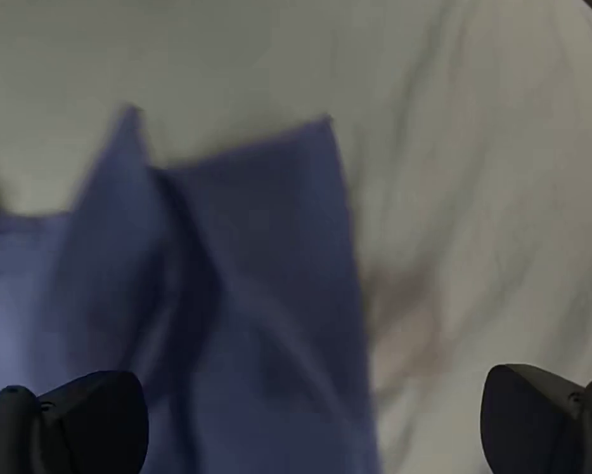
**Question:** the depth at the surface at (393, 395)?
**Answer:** 11.4 centimeters

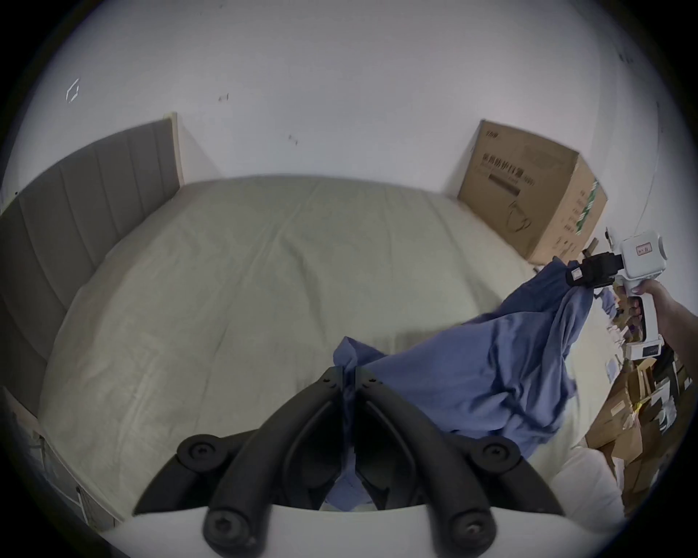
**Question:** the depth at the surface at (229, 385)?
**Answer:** 21.3 centimeters

